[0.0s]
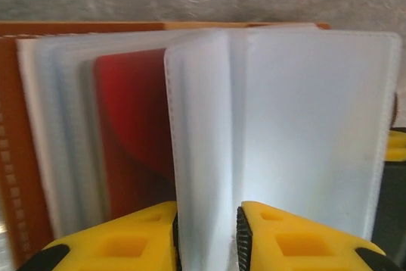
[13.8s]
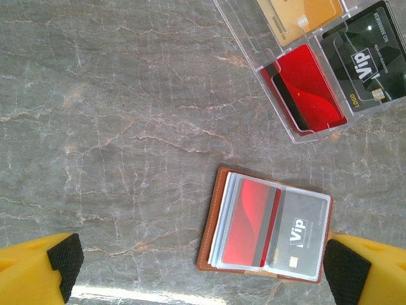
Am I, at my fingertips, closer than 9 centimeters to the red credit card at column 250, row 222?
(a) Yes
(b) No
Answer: b
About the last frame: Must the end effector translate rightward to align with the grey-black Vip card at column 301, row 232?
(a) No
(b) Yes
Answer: b
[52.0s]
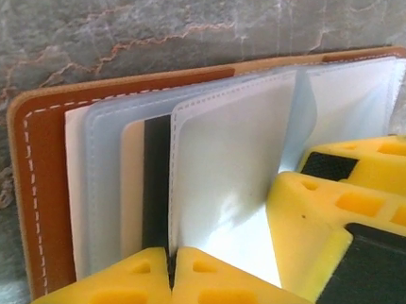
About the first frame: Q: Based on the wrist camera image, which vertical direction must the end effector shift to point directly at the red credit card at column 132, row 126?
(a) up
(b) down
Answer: a
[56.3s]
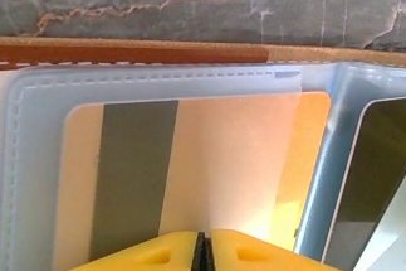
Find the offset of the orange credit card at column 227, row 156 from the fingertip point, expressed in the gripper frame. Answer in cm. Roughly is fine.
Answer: 0 centimeters to the right; 2 centimeters up; 0 centimeters forward
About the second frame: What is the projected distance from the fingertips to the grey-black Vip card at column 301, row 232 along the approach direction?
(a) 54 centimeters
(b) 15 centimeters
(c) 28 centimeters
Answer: b
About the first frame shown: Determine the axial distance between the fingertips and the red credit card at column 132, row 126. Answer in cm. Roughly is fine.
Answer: 1 centimeter
